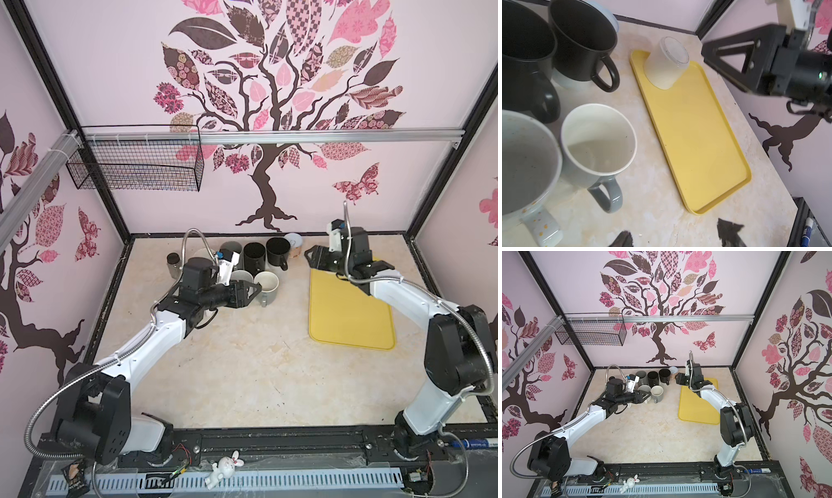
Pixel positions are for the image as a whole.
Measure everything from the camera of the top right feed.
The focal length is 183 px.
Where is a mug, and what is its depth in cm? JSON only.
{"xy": [667, 64], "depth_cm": 39.4}
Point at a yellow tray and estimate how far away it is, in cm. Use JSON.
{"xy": [696, 140], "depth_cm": 45.3}
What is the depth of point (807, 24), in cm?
21.8
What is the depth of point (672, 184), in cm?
35.9
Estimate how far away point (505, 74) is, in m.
0.195
